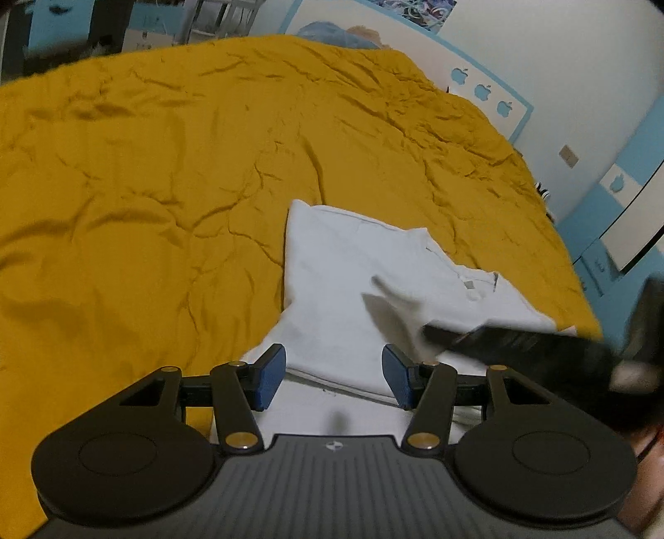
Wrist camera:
From where this photo was taken, how far away is the mustard-yellow bedspread located at (145, 186)? Answer in meters.
0.269

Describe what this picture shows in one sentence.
A black gripper with blue-tipped fingers is in front of a partly folded white garment on a bed with a mustard-yellow cover, with a blurry dark device at the right and blue and white furniture behind.

From where this photo was taken, how far away is the point at (567, 101)? Answer in meters.
1.294

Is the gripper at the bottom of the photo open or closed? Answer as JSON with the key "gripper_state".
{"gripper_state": "open"}

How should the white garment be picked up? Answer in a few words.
Gently pinch a fabric edge and lift slowly.

How far back from the point at (213, 250) is the white shirt located at (353, 270) along the optical axis? Answer in meters.
0.054

